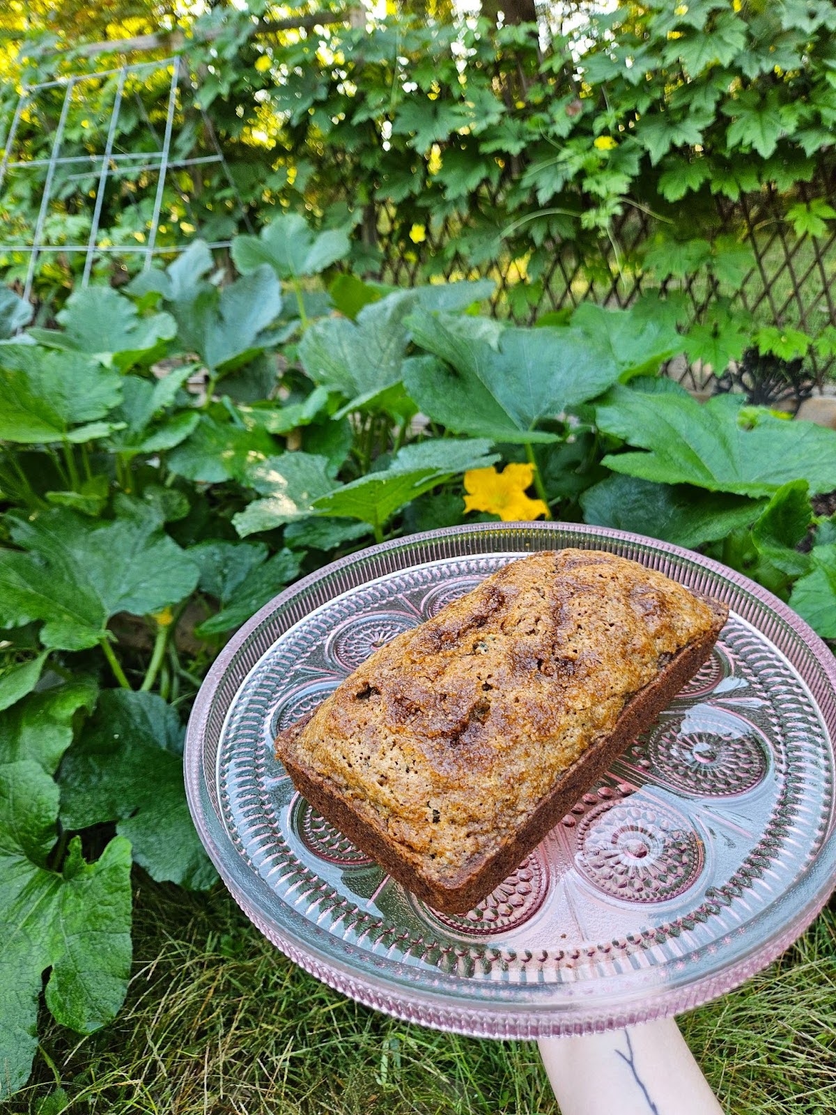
The estimated depth of the yellow squash blossom located at (503, 493) from the camera is 111 centimetres.
In the real scene, the yellow squash blossom located at (503, 493) and the large green leaf located at (508, 371) are separated by 14 centimetres, point to point.
